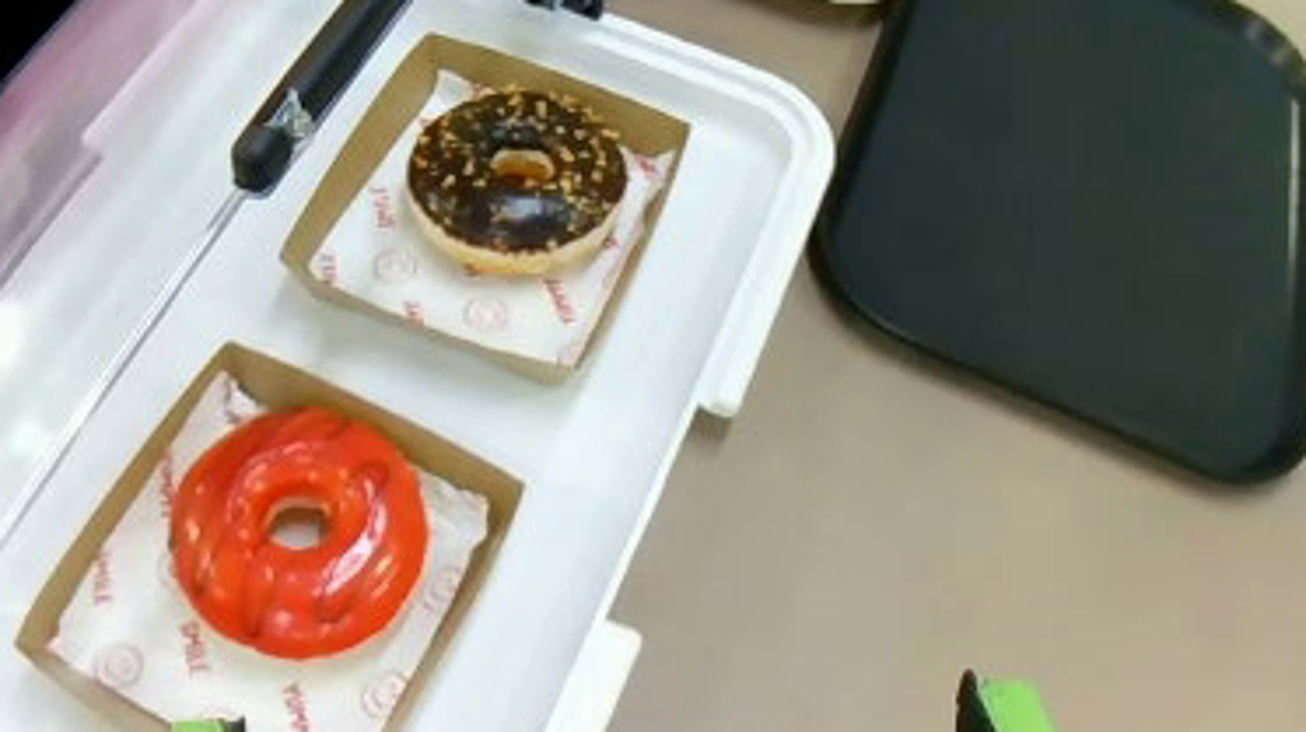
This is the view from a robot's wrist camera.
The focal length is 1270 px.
I want to know how far the red glazed donut at x=285, y=600 is from the camera. In centimetres, please. Around 41.9 centimeters.
gripper aperture needed for the red glazed donut at x=285, y=600, in centimetres? My estimate is 8.8 centimeters.
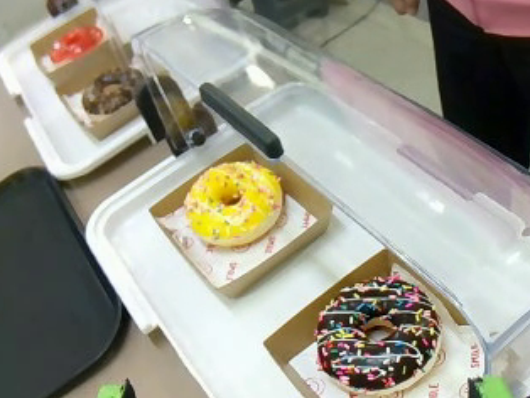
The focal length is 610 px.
I want to know how far the yellow donut is from the camera. In centimetres, please. Around 58.0 centimeters.
gripper aperture needed for the yellow donut, in centimetres? My estimate is 9.3 centimeters.
